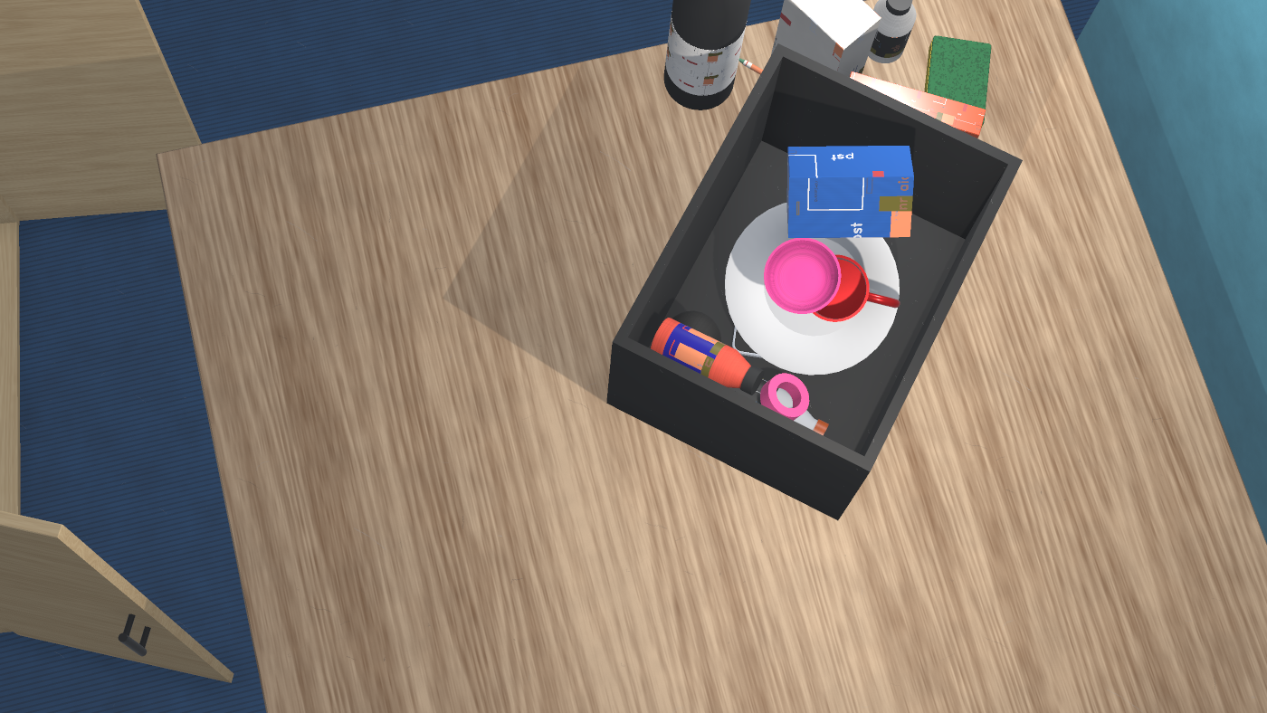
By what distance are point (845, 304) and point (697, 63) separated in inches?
13.12

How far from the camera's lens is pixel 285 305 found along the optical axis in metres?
2.10

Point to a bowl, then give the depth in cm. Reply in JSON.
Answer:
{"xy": [802, 275], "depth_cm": 197.3}

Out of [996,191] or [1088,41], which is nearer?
[996,191]

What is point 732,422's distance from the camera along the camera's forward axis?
191.4cm

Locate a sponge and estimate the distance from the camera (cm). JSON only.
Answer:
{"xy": [958, 71], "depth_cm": 220.3}

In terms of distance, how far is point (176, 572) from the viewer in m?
2.69

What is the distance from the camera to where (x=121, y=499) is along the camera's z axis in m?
2.72

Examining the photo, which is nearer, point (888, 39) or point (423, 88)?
point (888, 39)

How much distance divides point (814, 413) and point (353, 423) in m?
0.54

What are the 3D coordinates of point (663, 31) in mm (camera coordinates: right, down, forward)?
(51, -550, 3017)

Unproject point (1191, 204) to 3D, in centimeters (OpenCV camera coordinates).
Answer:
(73.3, -19.9, 234.3)

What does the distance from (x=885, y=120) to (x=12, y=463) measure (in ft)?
4.88

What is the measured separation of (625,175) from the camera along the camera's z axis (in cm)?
217.3

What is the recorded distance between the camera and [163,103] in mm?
2532

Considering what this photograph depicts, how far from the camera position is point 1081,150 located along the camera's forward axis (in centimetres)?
220.9

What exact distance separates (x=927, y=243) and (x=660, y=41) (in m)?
0.99

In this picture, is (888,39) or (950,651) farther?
(888,39)

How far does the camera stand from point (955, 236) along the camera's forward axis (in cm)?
216.2
